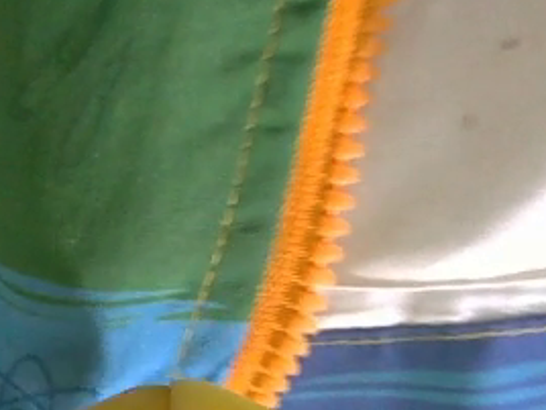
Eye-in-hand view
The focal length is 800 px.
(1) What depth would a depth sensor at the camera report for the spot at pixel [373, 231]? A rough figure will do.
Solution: around 11 cm
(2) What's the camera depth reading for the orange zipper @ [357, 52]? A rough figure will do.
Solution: around 10 cm
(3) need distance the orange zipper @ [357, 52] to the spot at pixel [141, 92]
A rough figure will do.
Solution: around 3 cm
